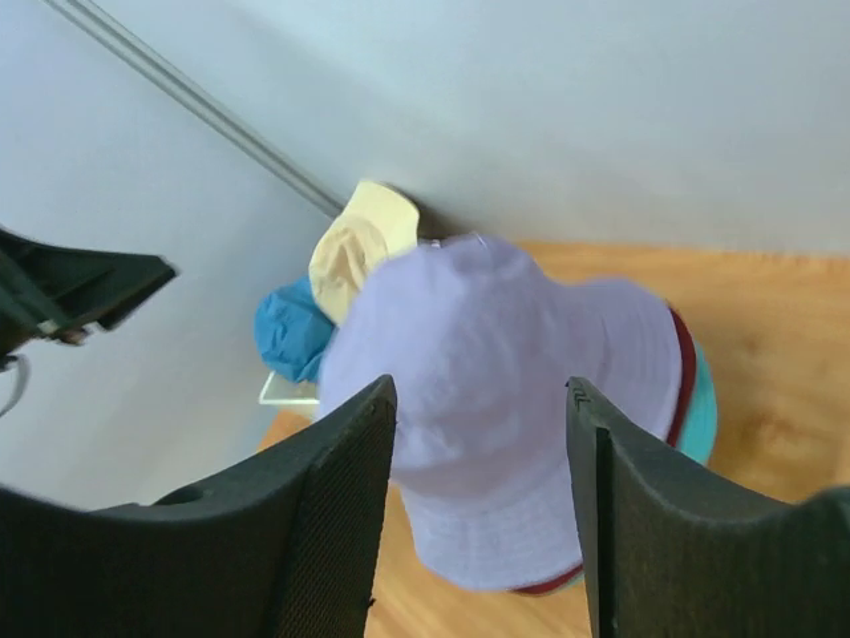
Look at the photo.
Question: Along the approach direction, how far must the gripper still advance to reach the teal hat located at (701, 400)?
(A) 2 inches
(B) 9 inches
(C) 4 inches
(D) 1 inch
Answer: C

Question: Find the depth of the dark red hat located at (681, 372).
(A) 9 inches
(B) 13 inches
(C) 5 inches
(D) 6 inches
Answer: B

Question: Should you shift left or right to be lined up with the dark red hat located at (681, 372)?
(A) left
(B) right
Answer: B

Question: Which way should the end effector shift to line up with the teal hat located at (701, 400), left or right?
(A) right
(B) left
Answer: A

